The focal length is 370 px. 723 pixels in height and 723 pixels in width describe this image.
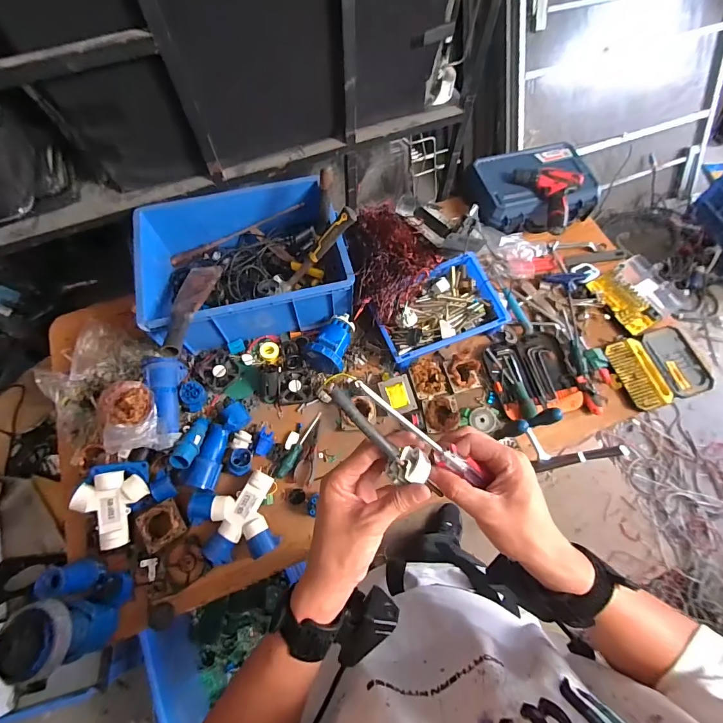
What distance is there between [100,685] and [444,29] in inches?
72.50

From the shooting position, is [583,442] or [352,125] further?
[583,442]

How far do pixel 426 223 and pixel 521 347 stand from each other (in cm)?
41.4

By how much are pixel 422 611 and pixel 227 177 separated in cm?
103.4

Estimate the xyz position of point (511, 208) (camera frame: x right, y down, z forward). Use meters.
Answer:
(0.430, -0.439, 1.073)

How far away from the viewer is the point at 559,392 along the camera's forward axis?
950mm

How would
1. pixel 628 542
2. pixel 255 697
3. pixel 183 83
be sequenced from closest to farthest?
1. pixel 255 697
2. pixel 183 83
3. pixel 628 542

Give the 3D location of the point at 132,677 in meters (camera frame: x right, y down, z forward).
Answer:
(-0.808, 1.114, 1.321)

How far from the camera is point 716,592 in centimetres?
145.9

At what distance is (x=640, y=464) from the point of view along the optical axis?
1.685 m

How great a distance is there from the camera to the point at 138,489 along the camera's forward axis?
772mm

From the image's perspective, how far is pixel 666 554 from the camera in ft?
4.929

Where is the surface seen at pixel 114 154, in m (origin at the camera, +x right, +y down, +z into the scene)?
(-0.573, -0.482, 0.870)

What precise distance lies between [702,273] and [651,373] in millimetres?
1581

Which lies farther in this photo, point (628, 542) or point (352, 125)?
point (628, 542)

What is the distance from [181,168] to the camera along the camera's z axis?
94.1 centimetres

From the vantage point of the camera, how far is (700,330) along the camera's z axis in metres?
2.055

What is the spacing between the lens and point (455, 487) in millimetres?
307

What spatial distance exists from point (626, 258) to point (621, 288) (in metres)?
0.129

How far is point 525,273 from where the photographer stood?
107.4cm

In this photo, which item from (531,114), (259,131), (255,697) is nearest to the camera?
(255,697)

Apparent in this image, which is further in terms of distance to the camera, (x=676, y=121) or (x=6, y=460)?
(x=676, y=121)

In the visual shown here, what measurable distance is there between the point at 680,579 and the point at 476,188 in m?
1.691
